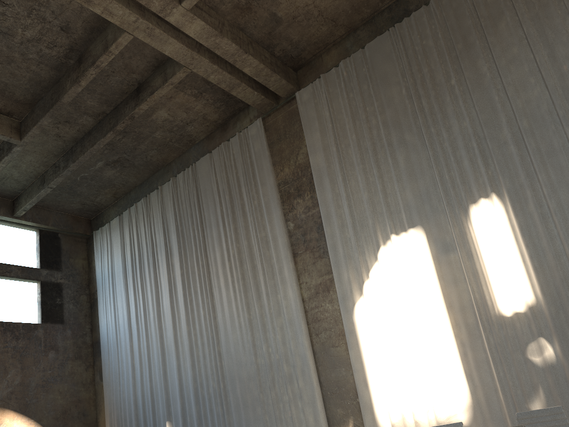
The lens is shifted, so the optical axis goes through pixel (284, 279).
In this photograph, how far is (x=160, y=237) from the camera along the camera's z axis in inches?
553

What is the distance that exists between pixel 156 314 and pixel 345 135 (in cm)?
706

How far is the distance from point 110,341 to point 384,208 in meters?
9.62

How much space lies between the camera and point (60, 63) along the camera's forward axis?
10288 millimetres

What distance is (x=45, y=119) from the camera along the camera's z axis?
11.0 meters

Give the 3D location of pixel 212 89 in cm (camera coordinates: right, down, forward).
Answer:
(-174, -460, 1184)

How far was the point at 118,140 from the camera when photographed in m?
13.1

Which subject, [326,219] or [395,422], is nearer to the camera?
[395,422]

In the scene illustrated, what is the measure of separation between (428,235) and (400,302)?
4.38ft

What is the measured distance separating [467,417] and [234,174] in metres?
7.83

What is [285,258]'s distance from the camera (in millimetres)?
10998

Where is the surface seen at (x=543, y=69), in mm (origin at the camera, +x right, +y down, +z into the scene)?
(4257, -3444, 8020)

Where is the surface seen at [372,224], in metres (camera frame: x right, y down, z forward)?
(1.73, -1.09, 9.67)

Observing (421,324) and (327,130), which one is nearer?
(421,324)

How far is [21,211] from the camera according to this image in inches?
574

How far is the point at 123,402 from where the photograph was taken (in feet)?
46.1

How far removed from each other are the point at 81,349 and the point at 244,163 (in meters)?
8.16

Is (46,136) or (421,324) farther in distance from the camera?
(46,136)

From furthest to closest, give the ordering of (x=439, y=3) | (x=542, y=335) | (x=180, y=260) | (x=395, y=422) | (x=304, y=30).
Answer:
1. (x=180, y=260)
2. (x=304, y=30)
3. (x=439, y=3)
4. (x=395, y=422)
5. (x=542, y=335)

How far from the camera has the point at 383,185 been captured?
967 centimetres

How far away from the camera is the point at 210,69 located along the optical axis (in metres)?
10.4

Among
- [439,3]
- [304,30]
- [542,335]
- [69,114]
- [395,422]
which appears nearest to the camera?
[542,335]

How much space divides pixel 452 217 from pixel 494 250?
96 centimetres
